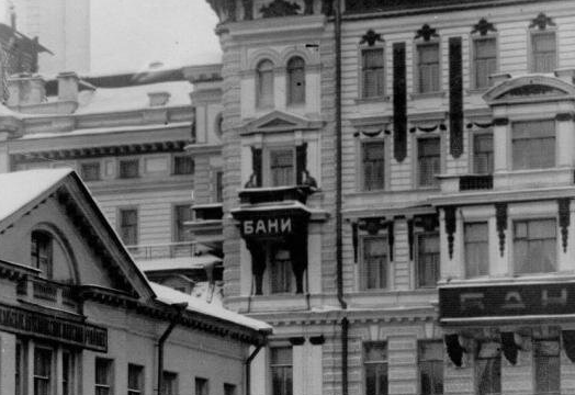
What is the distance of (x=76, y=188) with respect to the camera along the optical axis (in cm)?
4006

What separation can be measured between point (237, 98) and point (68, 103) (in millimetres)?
13622

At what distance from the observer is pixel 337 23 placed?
6466 centimetres

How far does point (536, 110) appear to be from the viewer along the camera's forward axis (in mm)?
61026

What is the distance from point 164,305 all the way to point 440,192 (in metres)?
19.6

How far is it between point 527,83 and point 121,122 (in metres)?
20.9

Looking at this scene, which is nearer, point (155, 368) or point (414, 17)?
point (155, 368)

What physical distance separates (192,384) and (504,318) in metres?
15.5

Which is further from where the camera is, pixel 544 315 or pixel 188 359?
pixel 544 315

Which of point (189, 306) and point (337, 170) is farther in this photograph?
point (337, 170)

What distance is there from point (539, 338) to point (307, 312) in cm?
824

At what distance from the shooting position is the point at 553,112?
200 feet

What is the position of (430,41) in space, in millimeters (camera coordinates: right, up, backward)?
(4987, 5450, -63777)

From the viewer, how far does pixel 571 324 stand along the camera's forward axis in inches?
2358

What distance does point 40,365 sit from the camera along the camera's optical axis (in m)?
40.0

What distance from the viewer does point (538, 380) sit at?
201 ft

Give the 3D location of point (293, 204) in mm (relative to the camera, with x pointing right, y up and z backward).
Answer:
(210, -247, -63570)

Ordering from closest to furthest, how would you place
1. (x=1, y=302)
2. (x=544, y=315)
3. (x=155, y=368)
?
(x=1, y=302) < (x=155, y=368) < (x=544, y=315)

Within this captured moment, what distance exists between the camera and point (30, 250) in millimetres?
38781

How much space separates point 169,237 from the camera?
242 ft

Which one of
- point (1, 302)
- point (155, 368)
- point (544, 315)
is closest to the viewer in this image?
point (1, 302)

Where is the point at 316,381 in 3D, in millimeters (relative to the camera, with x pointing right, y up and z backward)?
(1010, -6386, -63704)

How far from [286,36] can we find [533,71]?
355 inches
